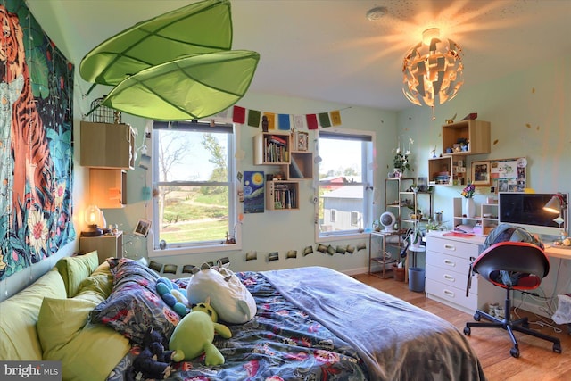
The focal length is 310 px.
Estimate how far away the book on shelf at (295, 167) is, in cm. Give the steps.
Opposite edges: (293, 157), (295, 178)
Real span ≈ 26.8 cm
Span in pixels = √((295 - 293)² + (178 - 157)²) = 21 px
Distance from the camera = focal length · real span / span in pixels = 310 · 26.8 / 21 = 395.6 cm
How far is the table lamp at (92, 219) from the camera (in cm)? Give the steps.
Opposite edges: (93, 205), (93, 236)
Real span ≈ 24.7 cm
Span in pixels = 236 - 205 = 31 px
Distance from the camera = focal length · real span / span in pixels = 310 · 24.7 / 31 = 247.0 cm
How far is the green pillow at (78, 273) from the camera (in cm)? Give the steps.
Opposite edges: (55, 267), (97, 251)
Real span ≈ 24.4 cm
Span in pixels = √((97 - 55)² + (267 - 251)²) = 45 px
Distance from the camera = focal length · real span / span in pixels = 310 · 24.4 / 45 = 168.1 cm
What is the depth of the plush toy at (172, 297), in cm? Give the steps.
Opposite edges: (156, 281), (189, 310)
Real span ≈ 25.0 cm
Span in pixels = √((189 - 156)² + (310 - 281)²) = 44 px
Distance from the camera = focal length · real span / span in pixels = 310 · 25.0 / 44 = 176.1 cm
